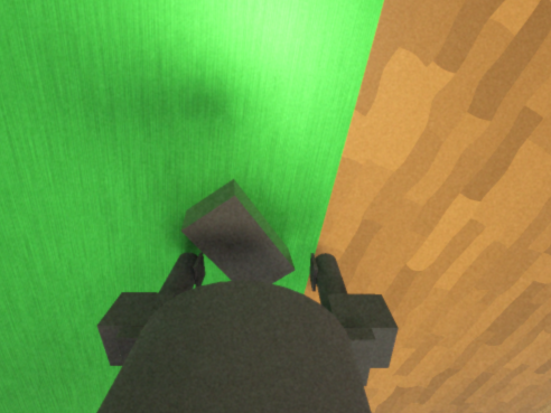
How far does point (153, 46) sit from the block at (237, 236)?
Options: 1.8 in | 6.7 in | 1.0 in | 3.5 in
3.5 in
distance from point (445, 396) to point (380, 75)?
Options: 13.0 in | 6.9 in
13.0 in
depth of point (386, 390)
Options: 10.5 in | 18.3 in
10.5 in
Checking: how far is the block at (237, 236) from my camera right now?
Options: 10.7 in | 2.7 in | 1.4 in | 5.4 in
5.4 in
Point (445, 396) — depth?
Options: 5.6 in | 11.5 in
11.5 in
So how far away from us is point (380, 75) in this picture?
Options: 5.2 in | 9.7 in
5.2 in
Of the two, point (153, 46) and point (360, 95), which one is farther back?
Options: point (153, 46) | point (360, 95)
point (360, 95)
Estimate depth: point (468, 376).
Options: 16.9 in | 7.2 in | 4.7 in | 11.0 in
11.0 in
